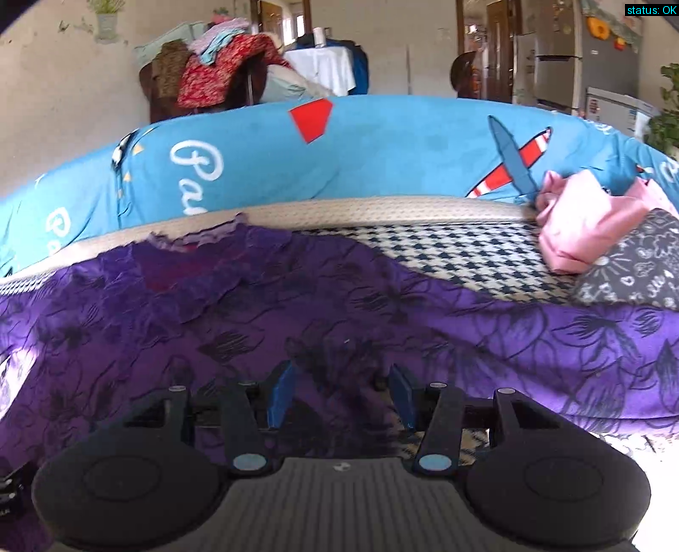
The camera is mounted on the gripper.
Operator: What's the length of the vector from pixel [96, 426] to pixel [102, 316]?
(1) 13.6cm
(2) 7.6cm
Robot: 1
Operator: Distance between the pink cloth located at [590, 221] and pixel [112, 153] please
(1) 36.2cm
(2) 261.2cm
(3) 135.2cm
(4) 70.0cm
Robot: 4
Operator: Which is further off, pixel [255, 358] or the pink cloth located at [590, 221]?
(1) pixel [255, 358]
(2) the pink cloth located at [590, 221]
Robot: 2
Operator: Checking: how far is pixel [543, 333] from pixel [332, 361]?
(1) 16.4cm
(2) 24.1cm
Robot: 1
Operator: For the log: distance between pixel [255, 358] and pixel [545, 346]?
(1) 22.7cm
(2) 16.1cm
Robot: 1
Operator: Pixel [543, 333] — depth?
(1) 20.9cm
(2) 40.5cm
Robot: 1
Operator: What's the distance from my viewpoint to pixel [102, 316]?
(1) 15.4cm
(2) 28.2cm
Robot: 2
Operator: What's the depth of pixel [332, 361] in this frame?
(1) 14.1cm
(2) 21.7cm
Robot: 2
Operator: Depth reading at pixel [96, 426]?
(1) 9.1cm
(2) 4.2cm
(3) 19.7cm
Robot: 3
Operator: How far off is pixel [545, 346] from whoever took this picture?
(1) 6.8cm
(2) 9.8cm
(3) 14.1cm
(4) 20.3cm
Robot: 4
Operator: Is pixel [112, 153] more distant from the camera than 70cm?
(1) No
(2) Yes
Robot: 1
